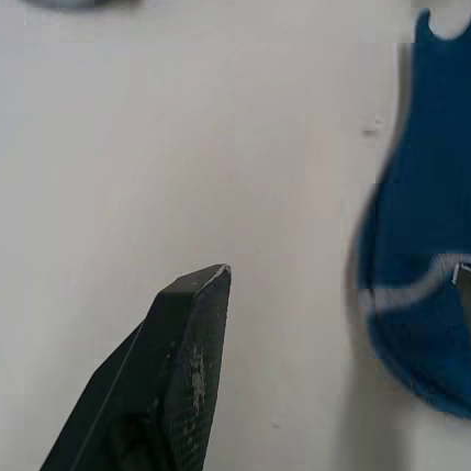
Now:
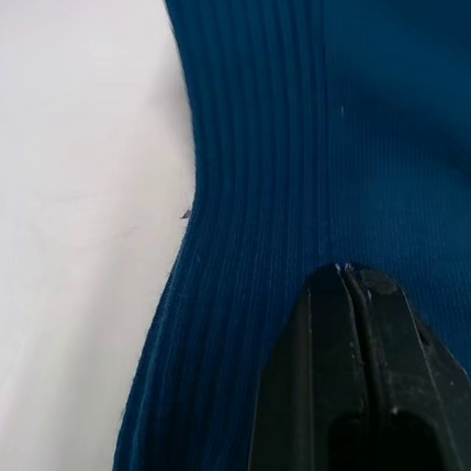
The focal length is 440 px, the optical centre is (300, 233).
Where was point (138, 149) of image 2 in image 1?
[343, 106]
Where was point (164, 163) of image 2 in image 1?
[361, 117]
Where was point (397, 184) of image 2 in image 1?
out of view
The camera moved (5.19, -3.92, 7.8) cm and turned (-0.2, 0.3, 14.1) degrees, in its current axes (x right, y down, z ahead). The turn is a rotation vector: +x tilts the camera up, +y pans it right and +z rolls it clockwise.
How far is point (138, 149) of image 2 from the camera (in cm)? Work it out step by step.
Match in image 1: (343, 106)
Lens distortion: small
Corrected for the turn = (343, 106) rotated by (0.2, -0.3, -14.1) degrees = (308, 98)
Shift in x = 308 - 138 = 170 px
Pixels from centre = 308 - 300 = 8 px
Depth = (focal length * move right - pixels from centre * move ahead) / shift = (440 * 5.19 - 8 * 7.8) / 170 = (2283.6 - 62.4) / 170 = 2221.2 / 170 = 13.1 cm
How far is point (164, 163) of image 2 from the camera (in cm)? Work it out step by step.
Match in image 1: (361, 117)
Lens distortion: small
Corrected for the turn = (361, 117) rotated by (0.2, -0.3, -14.1) degrees = (328, 104)
Shift in x = 328 - 164 = 164 px
Pixels from centre = 328 - 300 = 28 px
Depth = (focal length * move right - pixels from centre * move ahead) / shift = (440 * 5.19 - 28 * 7.8) / 164 = (2283.6 - 218.4) / 164 = 2065.2 / 164 = 12.6 cm
